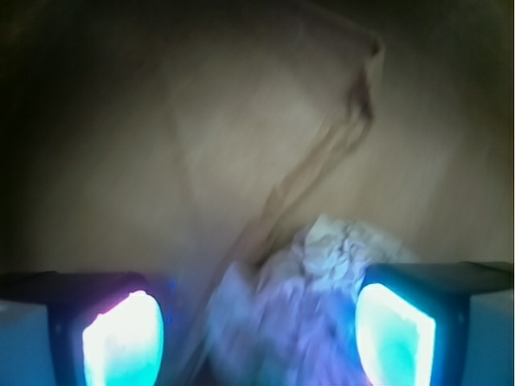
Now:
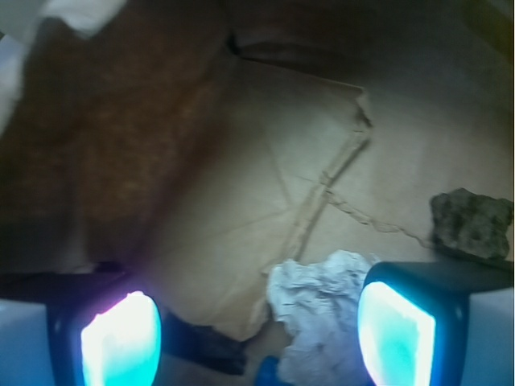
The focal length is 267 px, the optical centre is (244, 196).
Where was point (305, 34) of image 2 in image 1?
out of view
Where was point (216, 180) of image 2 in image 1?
[65, 182]
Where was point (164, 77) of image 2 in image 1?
out of view
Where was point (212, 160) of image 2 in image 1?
[61, 140]
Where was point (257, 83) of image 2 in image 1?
out of view
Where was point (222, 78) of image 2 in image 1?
out of view
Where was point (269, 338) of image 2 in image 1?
out of view
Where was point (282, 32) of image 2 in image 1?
out of view
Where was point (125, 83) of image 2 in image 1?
out of view
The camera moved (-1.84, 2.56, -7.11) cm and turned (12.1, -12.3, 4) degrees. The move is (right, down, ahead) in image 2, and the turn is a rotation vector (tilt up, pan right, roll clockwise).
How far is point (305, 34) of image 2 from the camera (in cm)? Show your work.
Match in image 1: out of view, so can't triangulate
Depth by eye ≈ 14.0 cm
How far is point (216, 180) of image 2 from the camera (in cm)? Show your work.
Match in image 1: (65, 182)
Lens distortion: too large to triangulate
Depth by eye ≈ 15.5 cm
